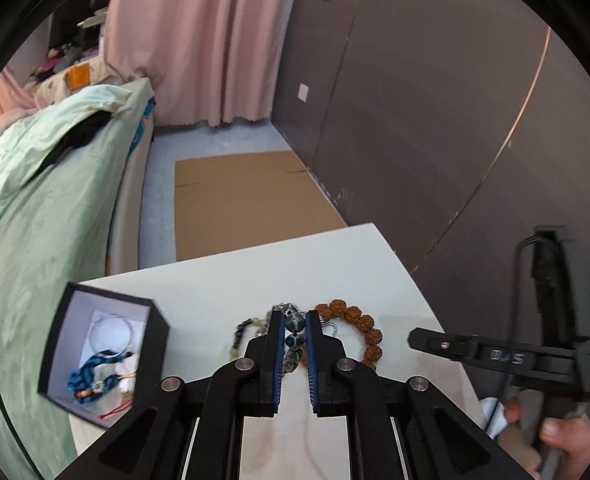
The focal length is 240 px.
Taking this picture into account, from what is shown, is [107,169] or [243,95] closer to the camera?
[107,169]

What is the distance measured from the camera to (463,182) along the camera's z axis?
0.48m

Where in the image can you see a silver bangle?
[110, 331]

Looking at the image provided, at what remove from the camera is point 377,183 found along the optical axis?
0.78 meters

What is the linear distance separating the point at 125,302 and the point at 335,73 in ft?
3.46

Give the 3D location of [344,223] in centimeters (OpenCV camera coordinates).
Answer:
(20.6, -7.2, 99.3)

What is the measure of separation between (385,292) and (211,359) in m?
0.21

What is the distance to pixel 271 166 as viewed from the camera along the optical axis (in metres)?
1.18

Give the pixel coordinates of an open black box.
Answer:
[156,335]

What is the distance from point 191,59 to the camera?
0.97 meters

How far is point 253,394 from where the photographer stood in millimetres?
62

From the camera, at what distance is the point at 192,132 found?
1345mm

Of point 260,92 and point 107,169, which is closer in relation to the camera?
point 107,169

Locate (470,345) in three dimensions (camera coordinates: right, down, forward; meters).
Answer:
(0.105, 0.060, 0.104)

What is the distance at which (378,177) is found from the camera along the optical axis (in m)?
0.77

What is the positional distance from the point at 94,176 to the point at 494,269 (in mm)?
904

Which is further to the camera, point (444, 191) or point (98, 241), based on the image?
point (444, 191)

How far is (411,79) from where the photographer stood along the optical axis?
52.6cm

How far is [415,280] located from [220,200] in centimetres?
79.7
